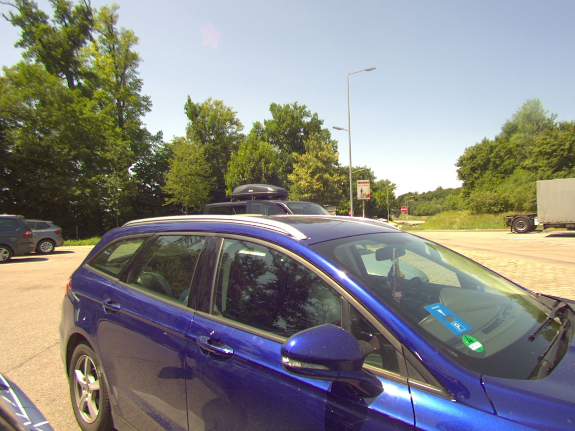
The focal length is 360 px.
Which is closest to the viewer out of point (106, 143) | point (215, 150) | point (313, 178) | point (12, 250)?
point (12, 250)

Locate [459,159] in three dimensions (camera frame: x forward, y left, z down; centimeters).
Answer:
(4904, -2390, -756)

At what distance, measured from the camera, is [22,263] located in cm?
1327

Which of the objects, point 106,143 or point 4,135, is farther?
point 106,143

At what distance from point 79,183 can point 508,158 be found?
51.1 m

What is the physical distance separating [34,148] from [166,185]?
1081 centimetres

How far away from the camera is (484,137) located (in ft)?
155

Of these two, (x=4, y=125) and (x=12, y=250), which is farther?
(x=4, y=125)

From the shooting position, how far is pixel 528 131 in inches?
1662

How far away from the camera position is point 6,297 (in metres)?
7.16

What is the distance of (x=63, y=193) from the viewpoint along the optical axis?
2483 cm

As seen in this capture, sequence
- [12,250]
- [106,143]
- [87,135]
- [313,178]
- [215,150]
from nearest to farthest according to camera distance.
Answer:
1. [12,250]
2. [313,178]
3. [87,135]
4. [106,143]
5. [215,150]

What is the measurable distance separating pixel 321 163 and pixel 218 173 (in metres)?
28.3

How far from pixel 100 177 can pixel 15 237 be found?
44.4ft

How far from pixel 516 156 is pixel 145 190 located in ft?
153

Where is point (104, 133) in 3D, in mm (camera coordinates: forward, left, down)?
(32732, 16455, -7181)

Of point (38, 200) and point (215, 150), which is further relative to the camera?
point (215, 150)

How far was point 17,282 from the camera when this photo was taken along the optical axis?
894 cm

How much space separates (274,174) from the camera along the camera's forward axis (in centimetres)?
3507

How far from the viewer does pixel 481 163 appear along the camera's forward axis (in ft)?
148

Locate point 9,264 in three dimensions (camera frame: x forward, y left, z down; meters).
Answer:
(13.03, 9.91, 1.69)

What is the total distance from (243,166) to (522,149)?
121 feet

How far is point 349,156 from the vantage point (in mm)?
27157
